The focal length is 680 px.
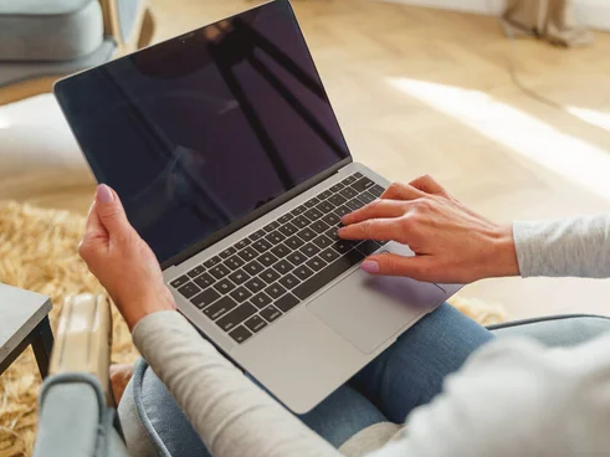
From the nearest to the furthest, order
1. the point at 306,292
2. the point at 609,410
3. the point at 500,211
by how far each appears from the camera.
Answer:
1. the point at 609,410
2. the point at 306,292
3. the point at 500,211

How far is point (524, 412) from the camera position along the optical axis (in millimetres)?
383

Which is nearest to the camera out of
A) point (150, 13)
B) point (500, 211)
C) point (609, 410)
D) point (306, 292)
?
point (609, 410)

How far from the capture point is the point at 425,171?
1.98 meters

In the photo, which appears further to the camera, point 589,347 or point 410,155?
point 410,155

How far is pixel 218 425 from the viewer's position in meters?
0.62

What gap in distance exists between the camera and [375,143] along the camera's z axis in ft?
6.94

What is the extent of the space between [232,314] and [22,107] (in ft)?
5.50

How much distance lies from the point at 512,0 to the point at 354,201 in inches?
85.8

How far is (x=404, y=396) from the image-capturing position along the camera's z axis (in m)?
0.81

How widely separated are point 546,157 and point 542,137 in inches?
4.7

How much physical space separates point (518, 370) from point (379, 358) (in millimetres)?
453

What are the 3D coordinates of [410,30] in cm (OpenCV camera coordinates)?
(44, -82, 282)

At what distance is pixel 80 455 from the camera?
19.2 inches

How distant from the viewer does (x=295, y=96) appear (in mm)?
1020

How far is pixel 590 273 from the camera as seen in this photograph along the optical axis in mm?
862

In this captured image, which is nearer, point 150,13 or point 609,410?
point 609,410

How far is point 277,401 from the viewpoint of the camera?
2.33 ft

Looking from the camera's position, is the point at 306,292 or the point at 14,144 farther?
the point at 14,144

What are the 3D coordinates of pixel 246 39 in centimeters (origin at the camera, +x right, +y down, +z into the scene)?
(-8, -27, 96)

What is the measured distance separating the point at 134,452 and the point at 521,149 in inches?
65.7

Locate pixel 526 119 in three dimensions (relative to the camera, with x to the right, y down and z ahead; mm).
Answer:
(736, -362, 2248)

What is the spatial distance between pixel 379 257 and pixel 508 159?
1330mm
